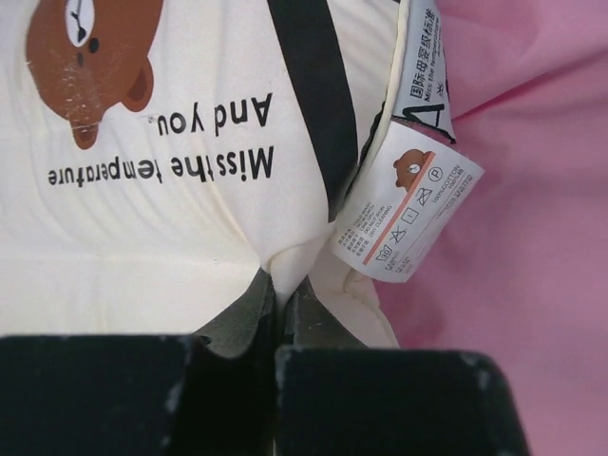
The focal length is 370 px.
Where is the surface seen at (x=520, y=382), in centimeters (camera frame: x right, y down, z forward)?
(15.3, 10.7, 25.9)

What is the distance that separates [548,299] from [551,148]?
3.91 inches

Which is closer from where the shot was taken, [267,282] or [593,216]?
[267,282]

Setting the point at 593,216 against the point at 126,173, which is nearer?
the point at 126,173

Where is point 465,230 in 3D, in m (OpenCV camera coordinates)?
(0.111, 0.000, 0.251)

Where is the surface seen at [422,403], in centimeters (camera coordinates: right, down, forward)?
(1.0, 1.4, 3.1)

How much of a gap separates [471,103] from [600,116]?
6.8 centimetres

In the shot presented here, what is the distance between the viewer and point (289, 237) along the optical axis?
138mm

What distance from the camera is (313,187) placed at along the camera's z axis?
13.6cm

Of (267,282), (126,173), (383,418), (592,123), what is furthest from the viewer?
(592,123)

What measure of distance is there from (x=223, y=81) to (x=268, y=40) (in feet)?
0.082

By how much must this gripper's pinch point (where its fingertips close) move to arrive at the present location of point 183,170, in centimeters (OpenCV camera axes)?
(-4.8, -4.5, 1.9)

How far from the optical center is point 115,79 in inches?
7.11

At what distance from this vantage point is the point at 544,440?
262mm

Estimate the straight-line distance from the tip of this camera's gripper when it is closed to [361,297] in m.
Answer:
0.036

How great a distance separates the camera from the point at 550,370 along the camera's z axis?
0.832 ft

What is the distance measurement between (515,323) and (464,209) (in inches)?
3.42

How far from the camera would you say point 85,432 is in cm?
2.9

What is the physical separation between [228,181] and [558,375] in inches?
10.17

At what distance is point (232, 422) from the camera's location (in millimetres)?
56

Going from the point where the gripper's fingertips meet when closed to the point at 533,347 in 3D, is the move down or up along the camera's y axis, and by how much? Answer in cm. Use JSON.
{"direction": "down", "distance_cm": 6.3}

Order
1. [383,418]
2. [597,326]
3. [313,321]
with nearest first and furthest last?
[383,418], [313,321], [597,326]

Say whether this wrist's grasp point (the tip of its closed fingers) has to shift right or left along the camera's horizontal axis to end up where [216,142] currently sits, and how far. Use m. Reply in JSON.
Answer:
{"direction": "left", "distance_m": 0.031}

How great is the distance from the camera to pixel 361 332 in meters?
0.154

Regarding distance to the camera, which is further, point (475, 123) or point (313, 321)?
point (475, 123)

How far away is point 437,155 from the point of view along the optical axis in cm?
13.2

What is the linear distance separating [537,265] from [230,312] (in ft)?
0.751
